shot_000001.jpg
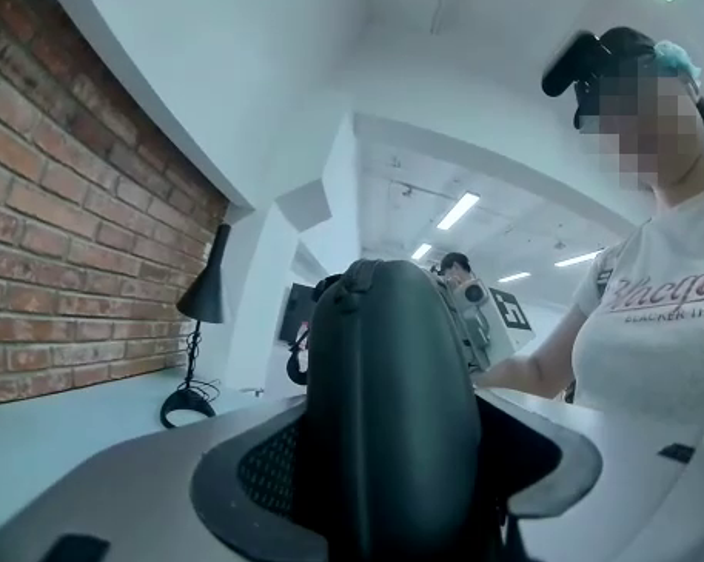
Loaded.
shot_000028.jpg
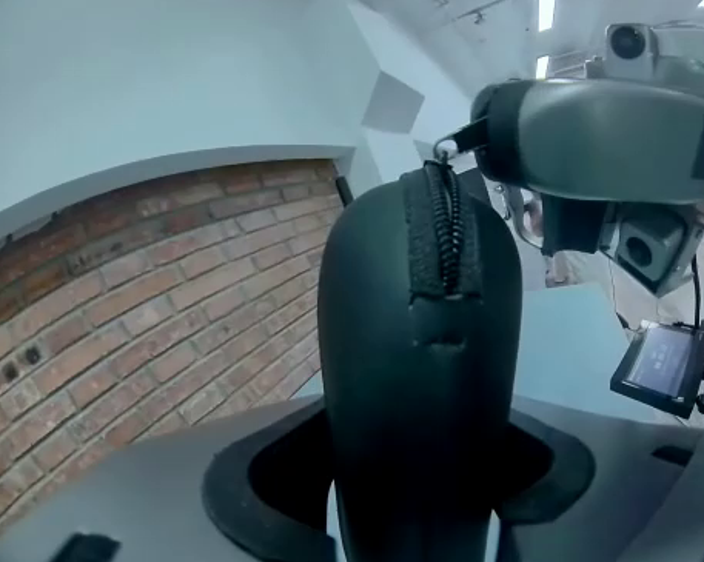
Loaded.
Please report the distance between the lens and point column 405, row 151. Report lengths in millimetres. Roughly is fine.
1012
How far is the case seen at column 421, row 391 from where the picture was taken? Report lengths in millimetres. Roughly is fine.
59
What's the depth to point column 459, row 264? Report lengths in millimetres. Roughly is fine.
57
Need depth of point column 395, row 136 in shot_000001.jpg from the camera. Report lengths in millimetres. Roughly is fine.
1199
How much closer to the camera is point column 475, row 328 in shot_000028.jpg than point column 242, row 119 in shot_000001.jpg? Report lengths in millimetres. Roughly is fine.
607
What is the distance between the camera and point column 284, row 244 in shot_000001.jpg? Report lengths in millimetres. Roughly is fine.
1194
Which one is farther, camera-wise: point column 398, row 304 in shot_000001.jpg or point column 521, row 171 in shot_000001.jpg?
point column 521, row 171 in shot_000001.jpg
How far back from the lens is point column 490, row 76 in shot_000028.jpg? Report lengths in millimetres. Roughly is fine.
2089
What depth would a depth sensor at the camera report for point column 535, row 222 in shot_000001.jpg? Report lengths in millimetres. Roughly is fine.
2290
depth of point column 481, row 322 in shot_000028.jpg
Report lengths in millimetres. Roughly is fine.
56
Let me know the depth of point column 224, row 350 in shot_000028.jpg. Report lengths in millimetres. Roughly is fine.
567
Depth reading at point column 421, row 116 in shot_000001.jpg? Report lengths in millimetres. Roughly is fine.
1047
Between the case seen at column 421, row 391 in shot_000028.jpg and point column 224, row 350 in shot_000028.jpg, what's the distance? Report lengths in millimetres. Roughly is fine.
631
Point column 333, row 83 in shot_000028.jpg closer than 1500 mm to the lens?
yes
